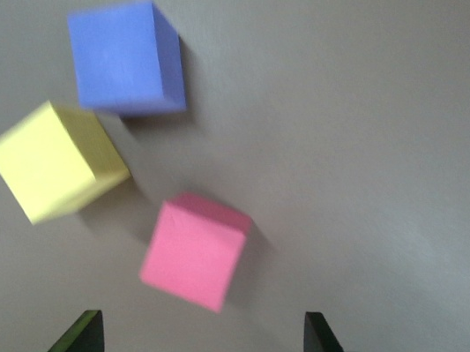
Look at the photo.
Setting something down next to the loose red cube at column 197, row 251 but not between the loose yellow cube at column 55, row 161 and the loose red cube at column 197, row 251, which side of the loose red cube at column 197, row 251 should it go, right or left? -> Right.
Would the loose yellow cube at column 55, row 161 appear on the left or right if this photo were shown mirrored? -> Right.
